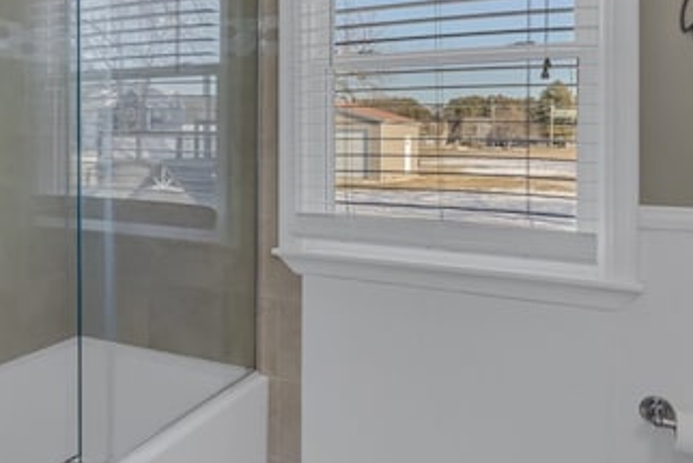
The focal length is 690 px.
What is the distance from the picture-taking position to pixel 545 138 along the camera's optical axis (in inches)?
71.4

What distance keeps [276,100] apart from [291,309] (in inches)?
25.4

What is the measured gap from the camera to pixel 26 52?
83.9 inches

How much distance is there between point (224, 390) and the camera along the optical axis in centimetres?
211

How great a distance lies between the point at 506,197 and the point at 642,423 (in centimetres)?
62

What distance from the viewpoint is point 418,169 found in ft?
6.37

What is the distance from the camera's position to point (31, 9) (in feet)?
6.93

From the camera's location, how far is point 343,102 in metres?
2.01

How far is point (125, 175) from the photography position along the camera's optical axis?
171 centimetres

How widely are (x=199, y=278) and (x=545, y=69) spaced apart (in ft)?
3.68

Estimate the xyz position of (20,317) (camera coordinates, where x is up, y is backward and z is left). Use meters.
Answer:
(-0.29, -2.22, 1.09)

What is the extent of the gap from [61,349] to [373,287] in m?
1.01

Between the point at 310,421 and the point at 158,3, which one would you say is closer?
the point at 158,3

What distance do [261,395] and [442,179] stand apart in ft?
2.88

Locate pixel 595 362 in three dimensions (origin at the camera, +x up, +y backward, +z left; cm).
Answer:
(-31, -185, -60)

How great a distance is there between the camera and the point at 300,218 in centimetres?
209

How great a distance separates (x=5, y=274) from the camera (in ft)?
7.15

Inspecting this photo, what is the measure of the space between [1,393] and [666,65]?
2.09 metres

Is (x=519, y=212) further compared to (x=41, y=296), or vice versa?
(x=41, y=296)

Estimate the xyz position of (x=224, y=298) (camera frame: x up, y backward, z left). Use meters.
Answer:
(-0.20, -2.13, 0.38)
